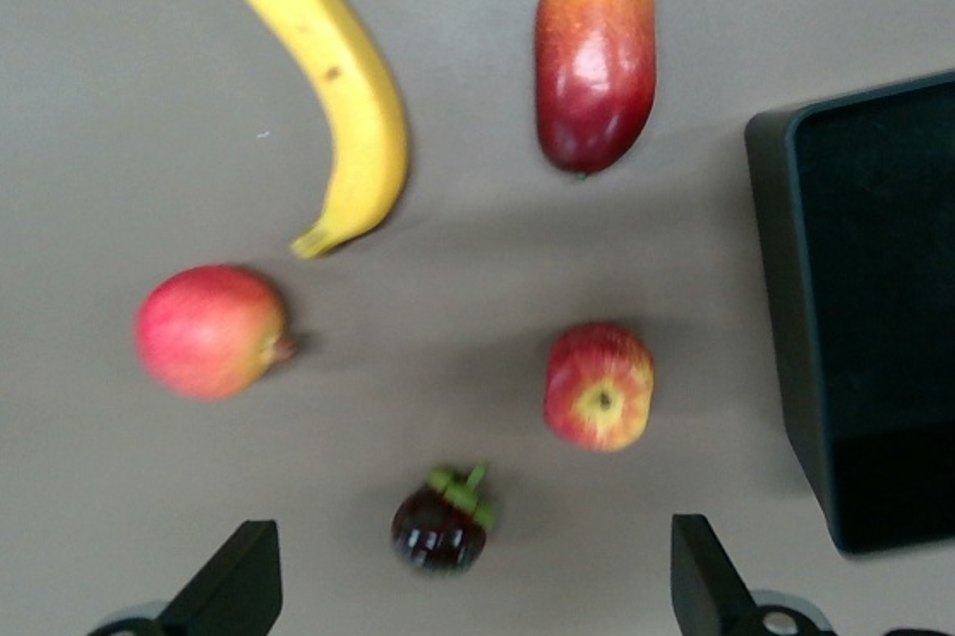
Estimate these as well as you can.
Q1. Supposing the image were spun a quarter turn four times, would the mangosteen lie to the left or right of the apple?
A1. Left

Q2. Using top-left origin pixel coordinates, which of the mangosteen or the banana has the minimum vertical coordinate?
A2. The banana

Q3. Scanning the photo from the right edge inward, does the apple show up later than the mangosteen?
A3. No

